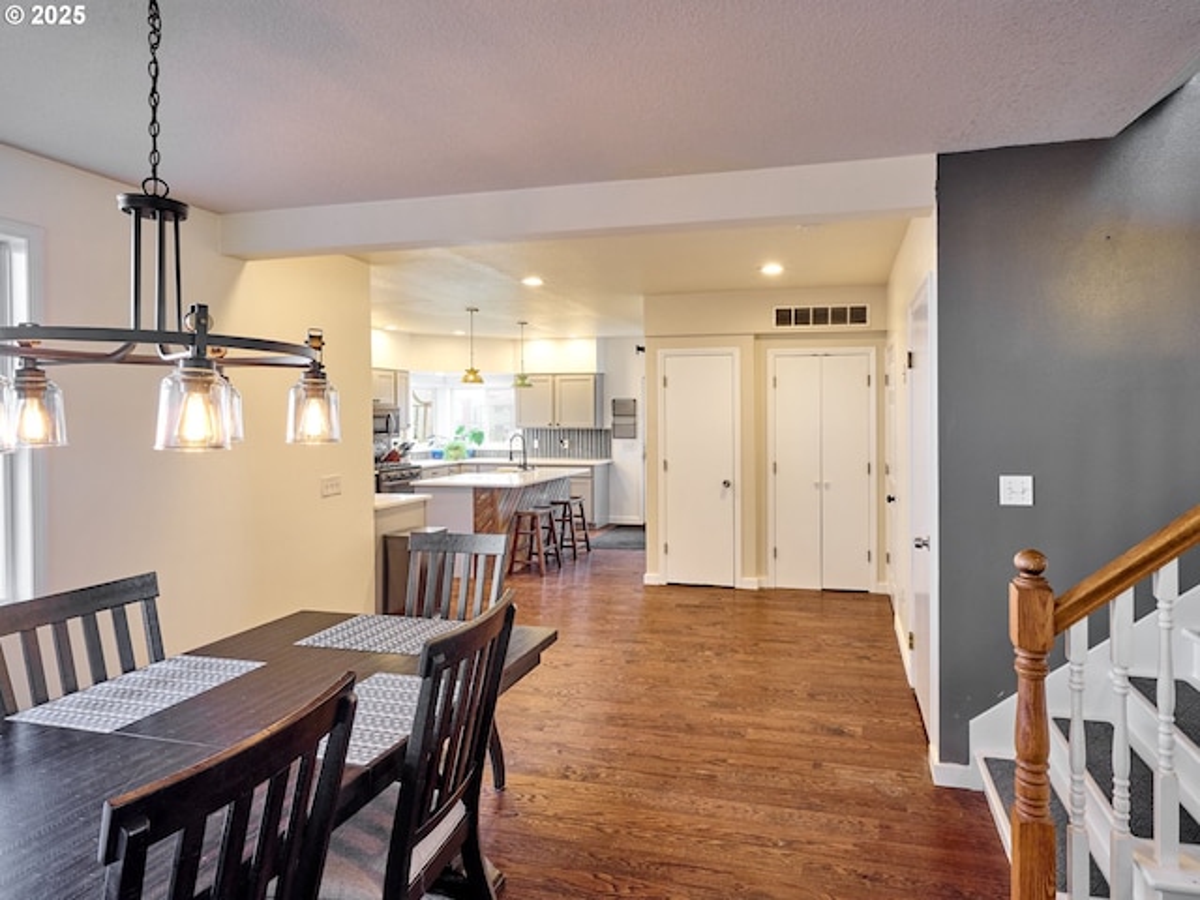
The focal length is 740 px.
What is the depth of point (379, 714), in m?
1.770
